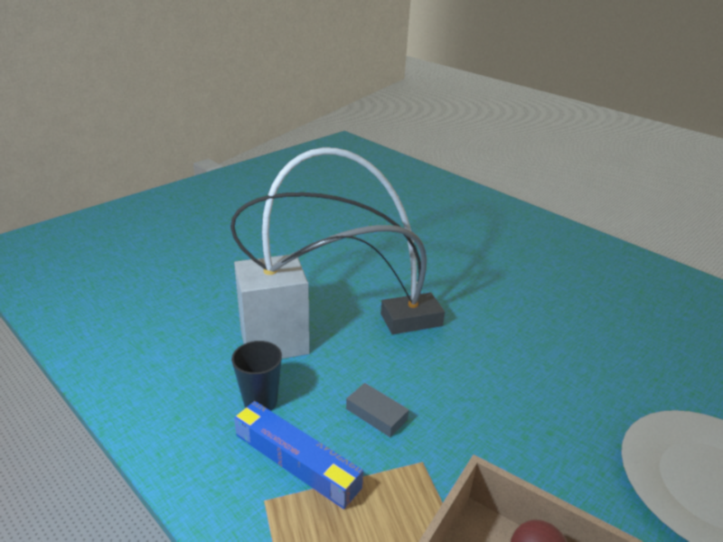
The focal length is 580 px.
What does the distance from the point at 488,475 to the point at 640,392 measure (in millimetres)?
384

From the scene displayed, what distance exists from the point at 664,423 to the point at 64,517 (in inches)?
57.98

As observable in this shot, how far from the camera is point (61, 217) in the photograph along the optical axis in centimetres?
139.0

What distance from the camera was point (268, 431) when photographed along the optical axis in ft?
2.672

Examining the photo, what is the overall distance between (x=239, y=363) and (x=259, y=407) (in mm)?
79

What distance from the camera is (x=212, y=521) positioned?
742 mm

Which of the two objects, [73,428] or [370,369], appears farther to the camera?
[73,428]

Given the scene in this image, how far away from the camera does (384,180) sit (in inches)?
37.76

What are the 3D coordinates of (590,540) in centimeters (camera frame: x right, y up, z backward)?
(27.3, -32.2, -69.1)

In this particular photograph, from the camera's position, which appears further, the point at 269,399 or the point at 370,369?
the point at 370,369

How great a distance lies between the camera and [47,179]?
259.1 cm

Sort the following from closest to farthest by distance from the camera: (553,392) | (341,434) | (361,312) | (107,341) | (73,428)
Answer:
(341,434), (553,392), (107,341), (361,312), (73,428)

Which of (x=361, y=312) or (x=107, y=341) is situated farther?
(x=361, y=312)

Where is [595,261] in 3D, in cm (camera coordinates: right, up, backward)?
(53.0, 2.2, -131.4)

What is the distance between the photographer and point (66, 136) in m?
2.606

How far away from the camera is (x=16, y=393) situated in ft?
6.231

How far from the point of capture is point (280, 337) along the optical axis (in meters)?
0.974

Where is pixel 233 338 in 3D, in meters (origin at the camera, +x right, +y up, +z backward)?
(-0.230, -0.121, -1.043)

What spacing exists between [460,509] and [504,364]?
32.1 cm

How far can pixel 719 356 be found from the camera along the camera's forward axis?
1.053 metres

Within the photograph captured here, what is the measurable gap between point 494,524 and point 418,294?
0.428m

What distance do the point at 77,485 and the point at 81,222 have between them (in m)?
0.768

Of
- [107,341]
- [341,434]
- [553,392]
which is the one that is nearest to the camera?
[341,434]
